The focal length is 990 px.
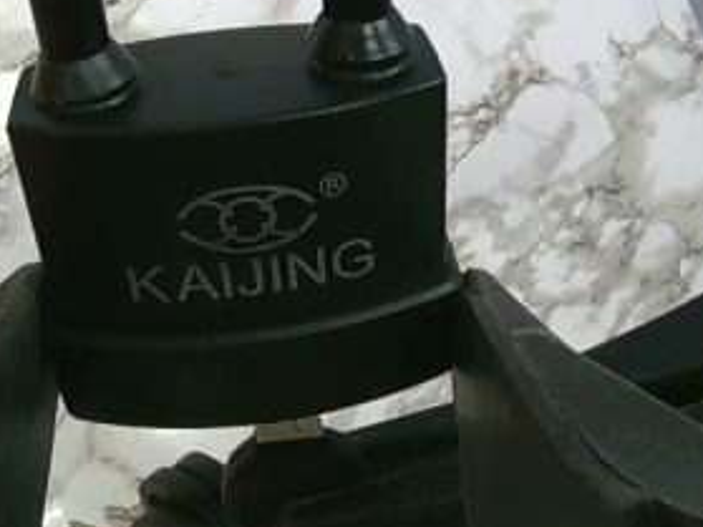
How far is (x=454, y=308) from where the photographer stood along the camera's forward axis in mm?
135

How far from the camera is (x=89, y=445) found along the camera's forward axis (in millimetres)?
335

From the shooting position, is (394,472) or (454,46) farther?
(454,46)

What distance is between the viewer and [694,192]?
574mm

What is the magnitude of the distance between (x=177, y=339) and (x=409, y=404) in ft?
0.992

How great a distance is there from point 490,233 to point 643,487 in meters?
0.396

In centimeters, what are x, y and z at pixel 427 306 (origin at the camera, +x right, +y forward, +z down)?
(1.0, 13.2, 0.5)

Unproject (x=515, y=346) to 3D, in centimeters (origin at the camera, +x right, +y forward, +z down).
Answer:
(1.8, 11.3, 0.9)

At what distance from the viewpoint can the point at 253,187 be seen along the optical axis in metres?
0.116

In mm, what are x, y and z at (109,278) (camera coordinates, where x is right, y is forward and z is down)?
(-30, 122, 2)

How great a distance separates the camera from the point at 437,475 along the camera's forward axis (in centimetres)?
16.0

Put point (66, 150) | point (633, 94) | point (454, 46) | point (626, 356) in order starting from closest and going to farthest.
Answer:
point (66, 150)
point (626, 356)
point (454, 46)
point (633, 94)

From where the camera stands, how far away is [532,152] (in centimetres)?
49.1

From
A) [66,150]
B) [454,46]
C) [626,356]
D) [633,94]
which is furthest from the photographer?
[633,94]

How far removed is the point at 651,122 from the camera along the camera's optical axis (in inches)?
21.90

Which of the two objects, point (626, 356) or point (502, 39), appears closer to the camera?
point (626, 356)

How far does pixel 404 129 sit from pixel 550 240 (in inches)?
15.10

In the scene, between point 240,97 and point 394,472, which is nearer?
point 240,97

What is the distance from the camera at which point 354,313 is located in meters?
0.130

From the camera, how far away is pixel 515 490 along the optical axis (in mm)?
102

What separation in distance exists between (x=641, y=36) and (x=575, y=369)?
49.8 centimetres

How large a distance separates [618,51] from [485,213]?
0.493 ft

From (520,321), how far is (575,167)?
1.324ft
